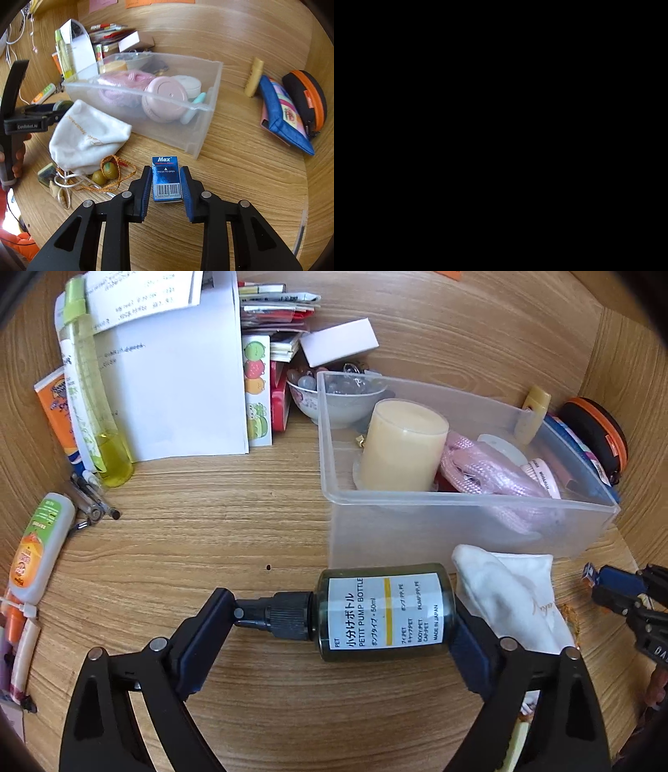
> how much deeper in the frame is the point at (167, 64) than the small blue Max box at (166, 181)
12.1 cm
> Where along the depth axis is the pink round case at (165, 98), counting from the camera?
11.0 cm
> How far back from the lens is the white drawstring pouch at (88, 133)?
14.3 cm
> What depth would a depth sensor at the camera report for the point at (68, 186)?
10.9 cm
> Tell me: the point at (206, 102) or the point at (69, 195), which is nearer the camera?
the point at (69, 195)
